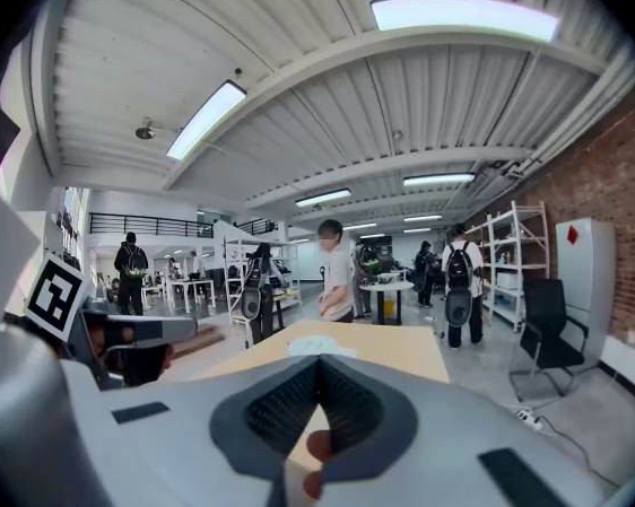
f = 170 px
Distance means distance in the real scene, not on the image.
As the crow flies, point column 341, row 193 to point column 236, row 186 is 2.1 m.
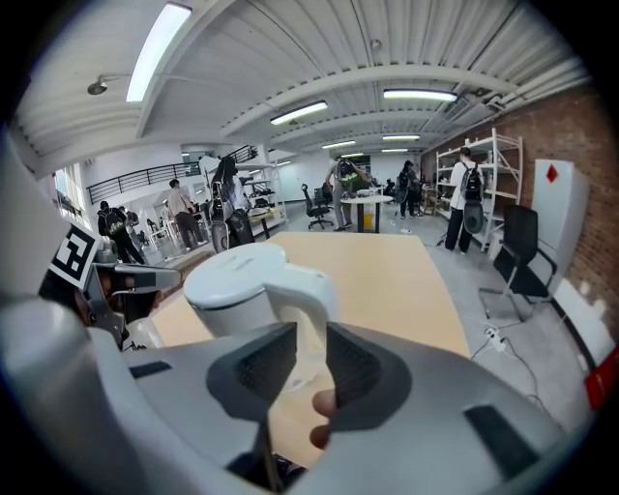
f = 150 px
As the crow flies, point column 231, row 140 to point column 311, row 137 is 2.7 m.
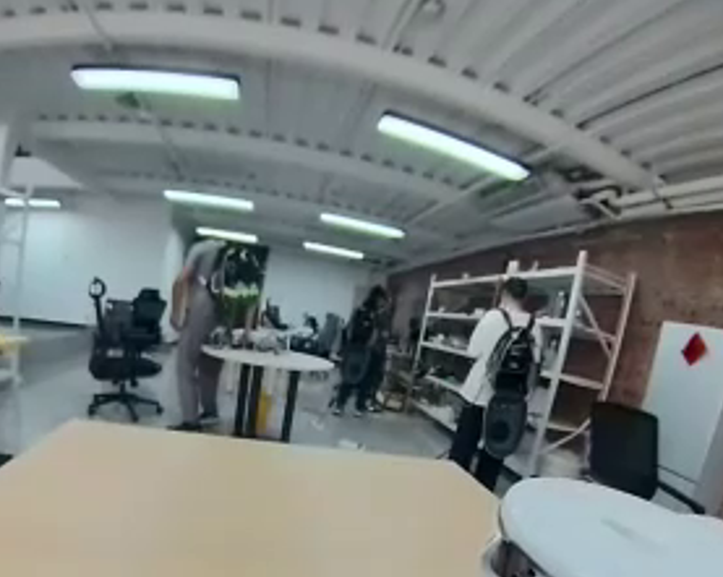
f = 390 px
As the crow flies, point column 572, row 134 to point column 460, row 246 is 3.2 m.
